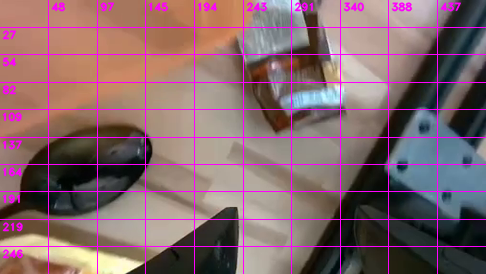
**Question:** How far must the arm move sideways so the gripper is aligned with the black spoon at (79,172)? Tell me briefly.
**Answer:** I'd say 0.115m left.

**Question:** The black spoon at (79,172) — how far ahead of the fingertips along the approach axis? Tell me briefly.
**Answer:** 0.057m more.

